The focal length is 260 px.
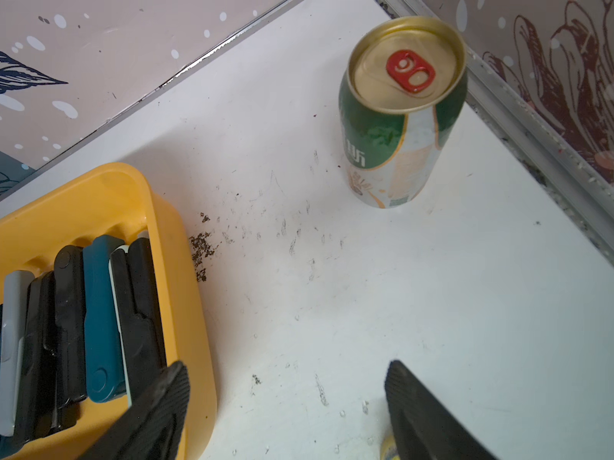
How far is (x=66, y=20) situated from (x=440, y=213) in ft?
1.41

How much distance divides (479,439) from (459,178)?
0.579 feet

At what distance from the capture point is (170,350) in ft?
0.53

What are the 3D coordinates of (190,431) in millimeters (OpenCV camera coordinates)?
(-72, 116, 155)

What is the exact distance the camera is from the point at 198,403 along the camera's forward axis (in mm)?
171

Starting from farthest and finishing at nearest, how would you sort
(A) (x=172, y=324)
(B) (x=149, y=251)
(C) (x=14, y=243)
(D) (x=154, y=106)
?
(D) (x=154, y=106) → (C) (x=14, y=243) → (B) (x=149, y=251) → (A) (x=172, y=324)

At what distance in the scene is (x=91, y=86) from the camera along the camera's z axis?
320mm

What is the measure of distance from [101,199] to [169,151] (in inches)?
3.77

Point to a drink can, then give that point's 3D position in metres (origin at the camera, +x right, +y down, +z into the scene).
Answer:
(398, 120), at (0.043, -0.049, 0.127)

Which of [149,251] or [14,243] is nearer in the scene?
[149,251]

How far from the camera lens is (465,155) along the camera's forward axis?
0.23m

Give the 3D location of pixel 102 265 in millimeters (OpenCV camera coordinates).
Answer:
(-197, 31, 234)

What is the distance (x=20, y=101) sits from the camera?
29.7cm

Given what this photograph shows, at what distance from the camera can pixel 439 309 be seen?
0.20 meters

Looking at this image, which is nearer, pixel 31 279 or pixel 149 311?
pixel 149 311

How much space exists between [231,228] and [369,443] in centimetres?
19.8

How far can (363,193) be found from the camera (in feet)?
0.69

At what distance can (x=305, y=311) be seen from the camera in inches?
8.76
